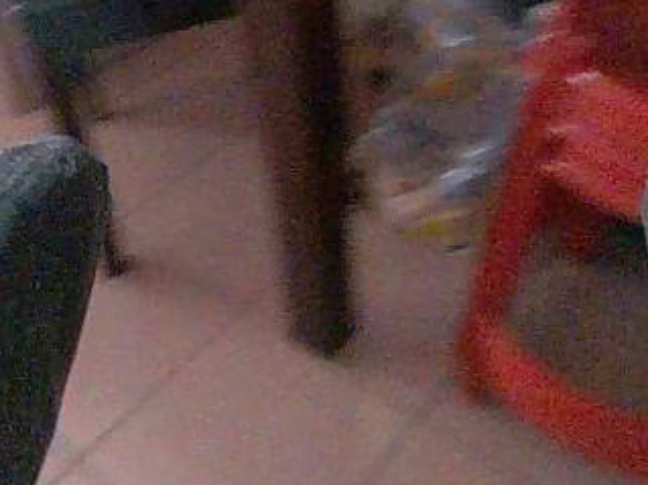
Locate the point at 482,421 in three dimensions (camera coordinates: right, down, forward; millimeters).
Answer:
(182, 202, 983)

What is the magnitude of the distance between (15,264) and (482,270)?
0.836 m

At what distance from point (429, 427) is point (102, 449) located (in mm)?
381

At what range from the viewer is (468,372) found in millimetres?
984

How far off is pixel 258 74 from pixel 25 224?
71.8 centimetres

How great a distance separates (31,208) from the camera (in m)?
0.081

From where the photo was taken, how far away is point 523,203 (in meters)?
0.786

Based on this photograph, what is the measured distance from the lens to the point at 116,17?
0.920 metres

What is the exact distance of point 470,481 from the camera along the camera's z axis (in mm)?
936

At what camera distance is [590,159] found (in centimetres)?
68.8

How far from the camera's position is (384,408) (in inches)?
39.50

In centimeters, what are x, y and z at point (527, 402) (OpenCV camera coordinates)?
(20.8, 16.1, 87.3)

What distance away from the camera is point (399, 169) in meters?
1.159

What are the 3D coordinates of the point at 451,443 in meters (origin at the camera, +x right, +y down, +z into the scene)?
(0.144, 0.223, 0.968)

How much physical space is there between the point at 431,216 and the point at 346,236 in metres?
0.247

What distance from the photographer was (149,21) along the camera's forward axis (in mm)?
936
